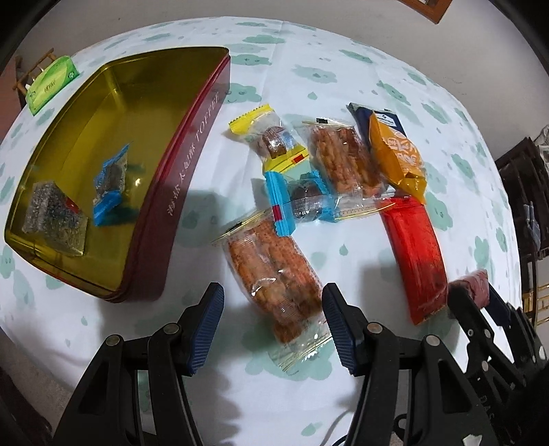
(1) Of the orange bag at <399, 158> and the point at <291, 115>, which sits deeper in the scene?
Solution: point at <291, 115>
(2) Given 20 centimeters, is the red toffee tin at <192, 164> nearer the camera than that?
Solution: Yes
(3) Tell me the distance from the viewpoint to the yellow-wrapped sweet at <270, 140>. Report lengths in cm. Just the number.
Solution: 14.8
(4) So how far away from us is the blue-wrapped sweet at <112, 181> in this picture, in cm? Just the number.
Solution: 12.2
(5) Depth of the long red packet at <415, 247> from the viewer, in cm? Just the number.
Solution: 14.9
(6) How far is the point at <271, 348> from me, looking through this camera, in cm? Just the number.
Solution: 12.4
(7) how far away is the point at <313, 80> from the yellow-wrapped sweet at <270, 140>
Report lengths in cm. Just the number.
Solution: 15.3
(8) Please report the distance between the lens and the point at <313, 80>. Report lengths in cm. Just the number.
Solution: 21.6
